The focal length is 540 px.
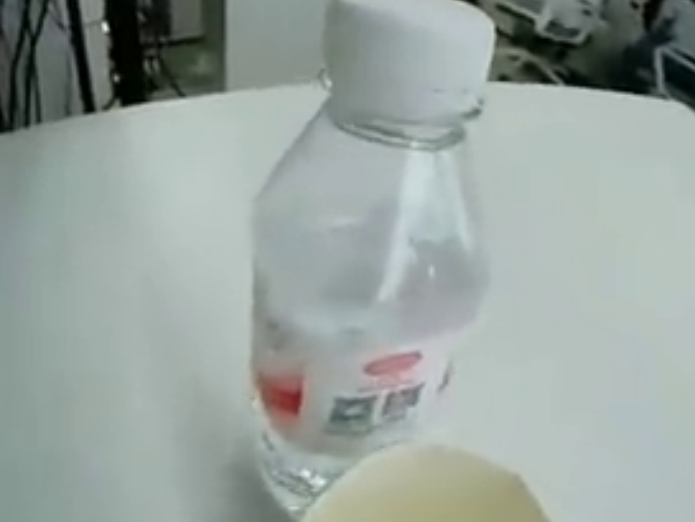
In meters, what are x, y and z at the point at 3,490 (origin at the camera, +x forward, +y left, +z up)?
(0.171, 0.139, -0.091)

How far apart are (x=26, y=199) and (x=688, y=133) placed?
0.783m

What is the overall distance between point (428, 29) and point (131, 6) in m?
0.604

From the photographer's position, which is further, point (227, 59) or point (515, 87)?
point (227, 59)

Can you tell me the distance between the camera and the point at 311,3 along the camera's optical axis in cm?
172.9

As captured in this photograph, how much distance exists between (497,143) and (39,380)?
0.403 metres

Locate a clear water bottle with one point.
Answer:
(372, 289)

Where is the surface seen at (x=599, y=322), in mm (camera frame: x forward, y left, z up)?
(300, -154, -32)

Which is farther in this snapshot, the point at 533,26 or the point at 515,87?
the point at 533,26

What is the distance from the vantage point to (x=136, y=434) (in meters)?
0.204

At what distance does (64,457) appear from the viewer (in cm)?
18.9

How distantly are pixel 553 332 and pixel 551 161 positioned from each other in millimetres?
219

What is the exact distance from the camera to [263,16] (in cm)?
170.7

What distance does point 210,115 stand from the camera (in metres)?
0.429

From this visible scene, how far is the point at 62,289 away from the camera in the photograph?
0.857 feet

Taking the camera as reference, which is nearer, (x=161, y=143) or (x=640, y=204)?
(x=161, y=143)

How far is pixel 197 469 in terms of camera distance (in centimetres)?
19.7

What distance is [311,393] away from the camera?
0.127 metres
